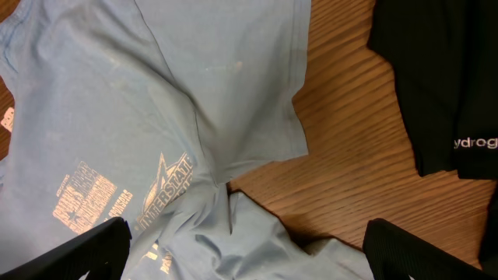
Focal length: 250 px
How far do I shift left or right to line up with the cloth at <154, 112>?
[1] 3.8 in right
[2] 3.8 in left
Answer: 2
How far in front of the tool tip does the cloth at <154, 112> sit along the tool axis, ignoring sideways offset?
[1] 7.0 in
[2] 3.6 in
Answer: 1
